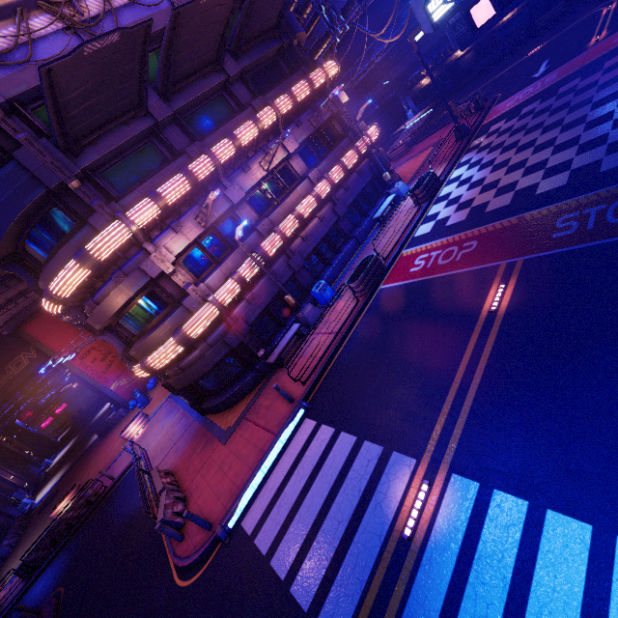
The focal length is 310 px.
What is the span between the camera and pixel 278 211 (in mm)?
17016

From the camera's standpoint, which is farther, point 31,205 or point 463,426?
point 31,205

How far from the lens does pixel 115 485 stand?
1992cm

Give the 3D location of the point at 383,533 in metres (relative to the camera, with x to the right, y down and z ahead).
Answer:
(1.59, 4.78, 6.58)

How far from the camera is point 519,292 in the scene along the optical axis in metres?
8.76

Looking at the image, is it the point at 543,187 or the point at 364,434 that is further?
the point at 543,187

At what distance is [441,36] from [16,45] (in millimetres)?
38689

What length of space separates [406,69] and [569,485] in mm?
45875

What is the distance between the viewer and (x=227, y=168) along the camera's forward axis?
15.8 meters

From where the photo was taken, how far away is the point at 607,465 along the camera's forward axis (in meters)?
4.98

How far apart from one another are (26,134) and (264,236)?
968 cm

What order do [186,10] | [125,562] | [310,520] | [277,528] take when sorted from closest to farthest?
[310,520] < [277,528] < [186,10] < [125,562]

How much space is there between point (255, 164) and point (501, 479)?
54.4 ft

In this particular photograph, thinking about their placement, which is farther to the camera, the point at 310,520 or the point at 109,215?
the point at 109,215

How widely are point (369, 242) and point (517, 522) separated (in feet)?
53.2

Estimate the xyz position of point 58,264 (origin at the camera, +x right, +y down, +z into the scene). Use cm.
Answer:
(-1004, -180, 1238)

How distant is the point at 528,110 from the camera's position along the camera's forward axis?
58.2ft

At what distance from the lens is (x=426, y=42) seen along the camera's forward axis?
37.9m

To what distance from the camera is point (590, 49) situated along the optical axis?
18.0m

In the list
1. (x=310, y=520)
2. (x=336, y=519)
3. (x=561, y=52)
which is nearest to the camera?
(x=336, y=519)

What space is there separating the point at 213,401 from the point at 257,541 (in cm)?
834

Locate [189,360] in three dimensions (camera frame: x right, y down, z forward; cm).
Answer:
(-568, 246, 1472)

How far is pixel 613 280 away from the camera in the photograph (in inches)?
280
